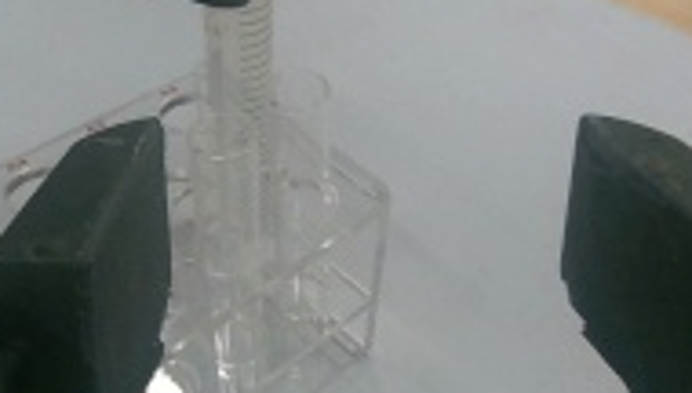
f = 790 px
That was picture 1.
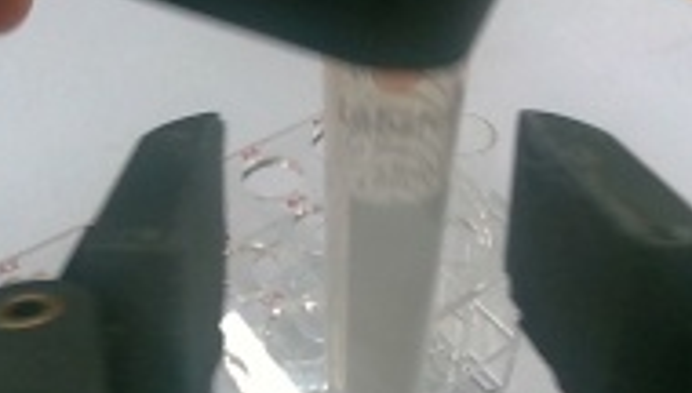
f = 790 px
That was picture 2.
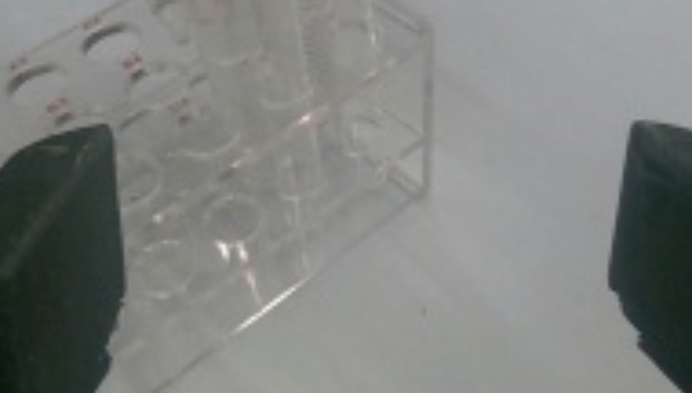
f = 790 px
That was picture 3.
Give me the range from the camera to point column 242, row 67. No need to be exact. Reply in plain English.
Looks like 211 millimetres.
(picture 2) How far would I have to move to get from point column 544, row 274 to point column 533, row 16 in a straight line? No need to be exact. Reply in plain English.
It's about 322 millimetres.
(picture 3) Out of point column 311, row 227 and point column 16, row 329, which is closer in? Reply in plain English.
That would be point column 16, row 329.
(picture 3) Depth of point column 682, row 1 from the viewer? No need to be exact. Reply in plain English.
I'd estimate 322 millimetres.
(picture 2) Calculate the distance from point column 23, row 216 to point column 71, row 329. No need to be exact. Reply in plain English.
I get 245 millimetres.
